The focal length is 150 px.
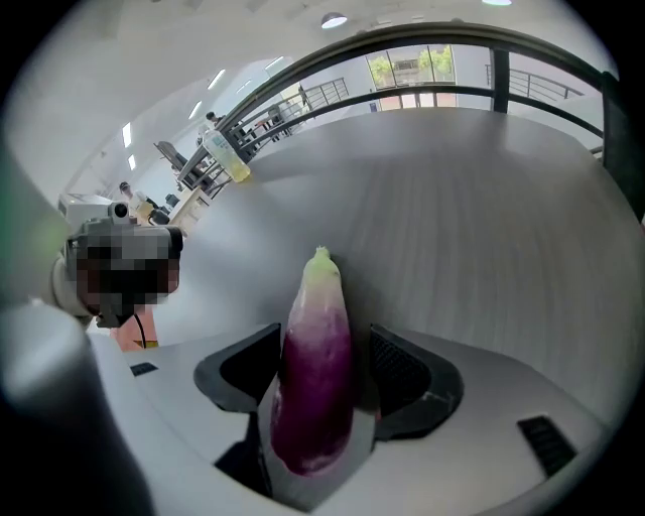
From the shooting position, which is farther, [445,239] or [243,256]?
[243,256]

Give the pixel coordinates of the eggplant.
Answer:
(314, 402)

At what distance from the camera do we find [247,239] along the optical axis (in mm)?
229

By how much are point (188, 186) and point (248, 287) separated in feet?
8.165

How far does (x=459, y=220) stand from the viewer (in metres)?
0.114

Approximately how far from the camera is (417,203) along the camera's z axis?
0.464 ft

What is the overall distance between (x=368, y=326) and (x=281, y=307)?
83 millimetres

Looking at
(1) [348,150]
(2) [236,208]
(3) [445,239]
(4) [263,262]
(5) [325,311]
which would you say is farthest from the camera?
(2) [236,208]

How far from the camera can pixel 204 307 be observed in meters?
0.187

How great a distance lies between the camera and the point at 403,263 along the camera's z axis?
0.116m

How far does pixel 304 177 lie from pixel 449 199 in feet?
0.756

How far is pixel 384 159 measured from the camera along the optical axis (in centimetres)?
20.4

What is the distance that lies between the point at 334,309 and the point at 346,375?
40mm

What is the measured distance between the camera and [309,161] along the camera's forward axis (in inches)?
11.77

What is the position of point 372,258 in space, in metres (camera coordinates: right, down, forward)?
(0.044, 0.006, 0.130)

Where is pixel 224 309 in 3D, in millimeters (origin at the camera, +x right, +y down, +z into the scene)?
(-127, 75, 168)

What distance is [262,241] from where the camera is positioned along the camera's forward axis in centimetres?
20.9
